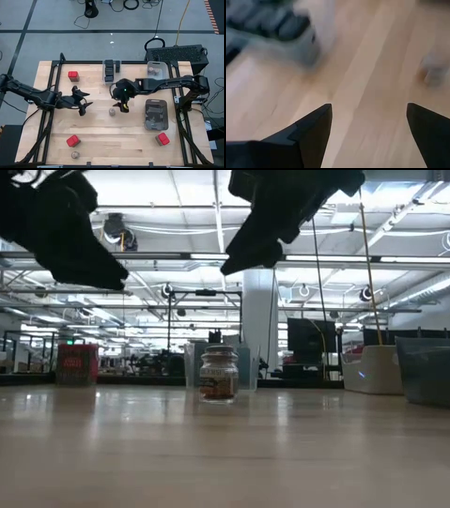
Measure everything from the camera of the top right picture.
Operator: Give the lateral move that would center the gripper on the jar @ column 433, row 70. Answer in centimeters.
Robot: The lateral shift required before the jaws line up with the jar @ column 433, row 70 is 13.2 cm right.
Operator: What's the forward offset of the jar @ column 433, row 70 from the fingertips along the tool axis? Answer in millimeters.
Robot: In the gripper's forward direction, the gap from the tips to the jar @ column 433, row 70 measures 168 mm.
